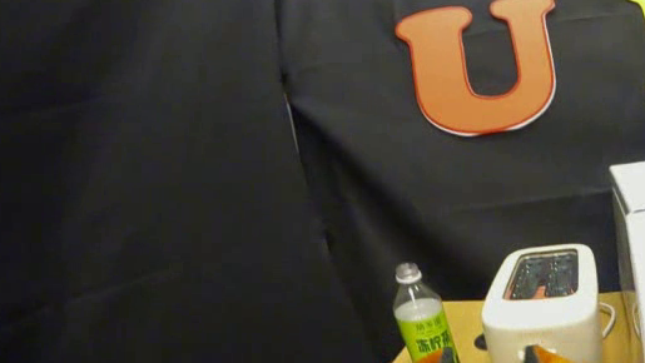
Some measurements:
Input: Need depth of the surface at (313, 107) from the camera. [centimeters] Answer in JSON.
Output: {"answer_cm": 77.5}
Input: What's the depth to the green-labelled bottle at (422, 321)? [centimeters] Answer in JSON.
Output: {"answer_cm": 40.2}
Input: Give the depth of the white toaster at (542, 317) relative to the camera. [centimeters] Answer in JSON.
Output: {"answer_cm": 29.7}
Input: What's the distance from my viewpoint to the surface at (551, 117)? [centimeters] Answer in JSON.
Output: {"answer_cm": 59.0}
Input: Estimate how far from the lens the surface at (529, 110) is. [centimeters] Answer in JSON.
Output: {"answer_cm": 60.7}
Input: please estimate depth for the surface at (640, 281)
[centimeters] Answer in JSON.
Output: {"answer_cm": 17.6}
Input: Depth to the surface at (520, 239), please. [centimeters] Answer in JSON.
Output: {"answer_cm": 63.4}
Input: Not the pixel distance, the real one: how far is the green-labelled bottle at (422, 321) from the white toaster at (542, 317)? [centimeters] Answer in JSON.
Output: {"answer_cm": 13.9}
